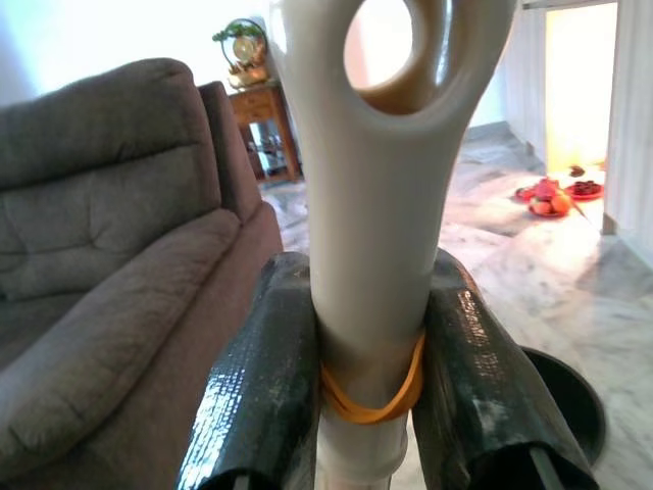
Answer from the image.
Prompt: i need the depth for the surface at column 130, row 77
Report lengths in millimetres.
Response: Roughly 962 millimeters.

Prompt: Range to the surface at column 119, row 76 (millimetres)?
Response: 969 millimeters or so.

Prompt: What depth would a depth sensor at the camera report for the surface at column 137, row 76 (millimetres)?
Response: Close to 961 millimeters.

Prompt: Is it more than 1100 millimeters from the camera to the surface at column 207, row 315? (yes/no)
Response: no

